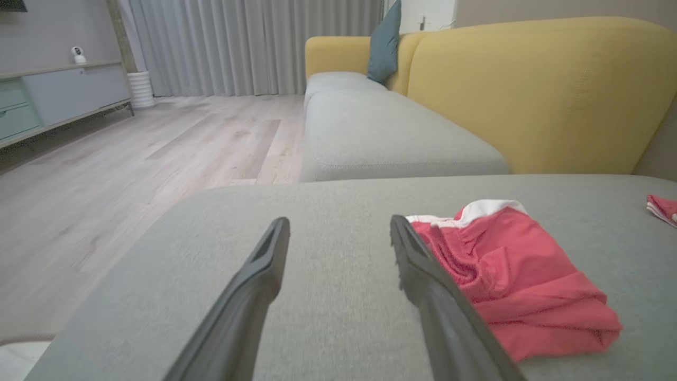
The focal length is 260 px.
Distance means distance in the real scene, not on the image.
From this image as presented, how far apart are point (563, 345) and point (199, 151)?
1852 millimetres

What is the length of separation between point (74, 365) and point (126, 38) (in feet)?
11.614

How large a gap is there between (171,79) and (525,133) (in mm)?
4037

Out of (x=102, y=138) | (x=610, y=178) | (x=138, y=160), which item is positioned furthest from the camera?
(x=102, y=138)

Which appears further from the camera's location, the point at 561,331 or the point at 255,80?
the point at 255,80

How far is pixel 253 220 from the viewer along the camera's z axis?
0.369 m

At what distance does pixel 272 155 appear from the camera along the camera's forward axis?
62.37 inches

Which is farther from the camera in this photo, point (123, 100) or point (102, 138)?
point (123, 100)

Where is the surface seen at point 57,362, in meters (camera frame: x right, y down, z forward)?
(-0.248, 0.142, 0.209)

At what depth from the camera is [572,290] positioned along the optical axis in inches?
8.01

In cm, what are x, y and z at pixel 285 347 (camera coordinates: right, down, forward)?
(-4.4, 12.1, 21.2)

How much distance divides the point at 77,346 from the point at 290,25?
3.767m

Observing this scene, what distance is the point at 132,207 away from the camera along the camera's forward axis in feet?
3.537

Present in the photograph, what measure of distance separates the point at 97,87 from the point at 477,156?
2.840 meters

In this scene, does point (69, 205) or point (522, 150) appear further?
point (69, 205)

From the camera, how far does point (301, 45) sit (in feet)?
10.750

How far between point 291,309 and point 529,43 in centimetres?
88.7

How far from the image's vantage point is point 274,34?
10.450 feet

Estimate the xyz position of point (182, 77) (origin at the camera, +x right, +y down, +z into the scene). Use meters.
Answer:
(-2.048, -1.638, 3.322)

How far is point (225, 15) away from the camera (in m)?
3.020

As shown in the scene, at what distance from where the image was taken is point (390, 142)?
0.709 m

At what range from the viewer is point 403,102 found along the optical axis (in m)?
1.201

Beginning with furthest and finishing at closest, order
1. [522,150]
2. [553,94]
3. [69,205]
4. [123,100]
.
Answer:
[123,100] > [69,205] > [522,150] > [553,94]
